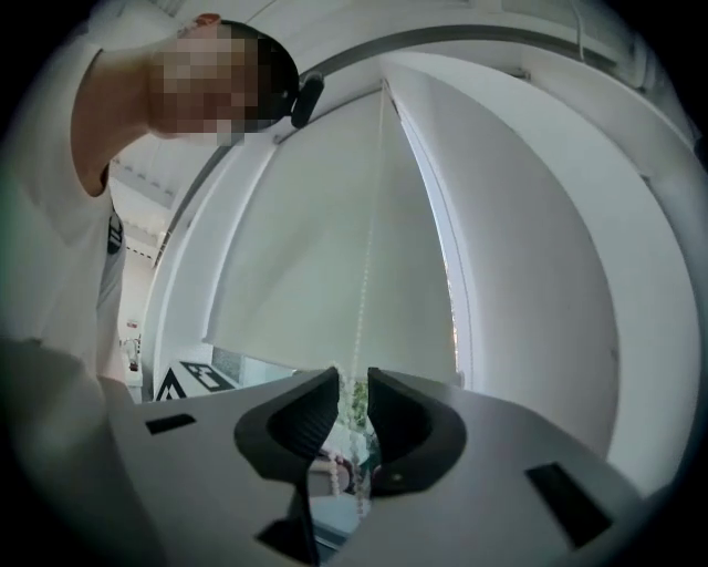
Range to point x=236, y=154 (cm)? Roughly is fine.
Point x=236, y=154 has a depth from the camera of 70 cm.

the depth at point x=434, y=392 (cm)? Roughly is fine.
The camera is separated from point x=434, y=392 by 7 cm.

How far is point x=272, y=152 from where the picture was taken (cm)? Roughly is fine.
In camera coordinates, point x=272, y=152 has a depth of 94 cm.

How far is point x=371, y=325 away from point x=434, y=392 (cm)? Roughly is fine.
The distance from point x=371, y=325 to point x=434, y=392 is 19 cm.

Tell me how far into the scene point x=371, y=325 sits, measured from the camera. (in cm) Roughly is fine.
As far as I can tell, point x=371, y=325 is 25 cm from the camera.

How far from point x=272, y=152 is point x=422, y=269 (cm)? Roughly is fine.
As the crow flies, point x=422, y=269 to point x=272, y=152 is 134 cm.

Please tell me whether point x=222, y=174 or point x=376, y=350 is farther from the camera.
Checking point x=222, y=174 against point x=376, y=350, the farther from the camera turns out to be point x=222, y=174.

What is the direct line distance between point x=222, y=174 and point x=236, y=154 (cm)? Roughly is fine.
Measured in 3D, the distance from point x=222, y=174 to point x=236, y=154 is 19 cm.

